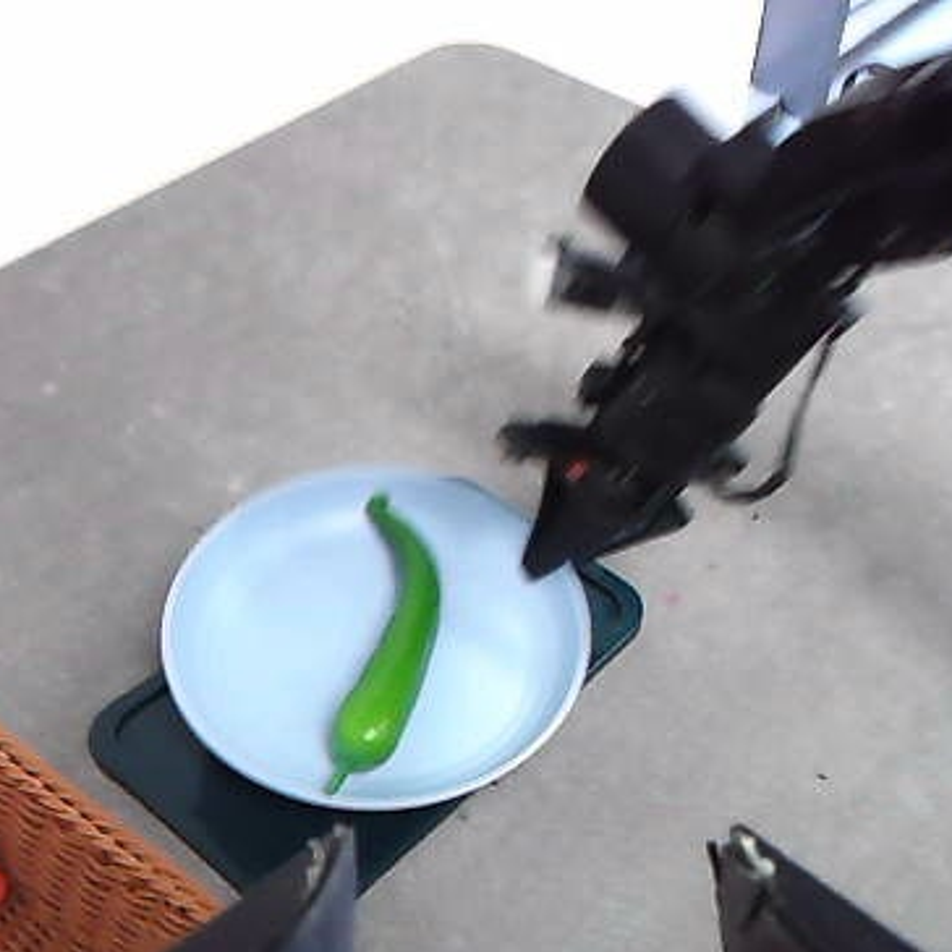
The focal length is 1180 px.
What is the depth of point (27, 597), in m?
0.64
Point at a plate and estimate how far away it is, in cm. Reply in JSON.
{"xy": [278, 602], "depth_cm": 64.4}
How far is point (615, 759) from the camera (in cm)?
59.6
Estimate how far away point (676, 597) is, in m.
0.67
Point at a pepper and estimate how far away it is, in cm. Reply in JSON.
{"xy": [377, 707], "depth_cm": 58.1}
